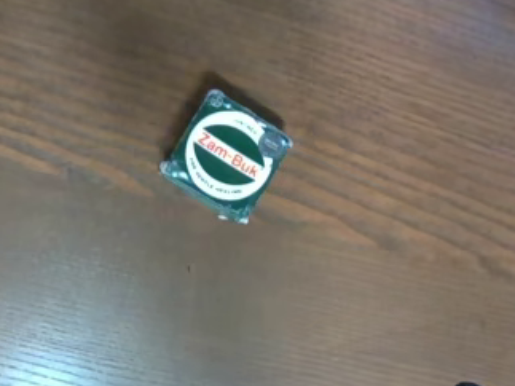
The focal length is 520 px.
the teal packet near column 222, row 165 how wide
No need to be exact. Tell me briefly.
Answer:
Approximately 0.06 m.
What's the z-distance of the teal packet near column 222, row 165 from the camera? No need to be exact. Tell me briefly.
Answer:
0.32 m or so.
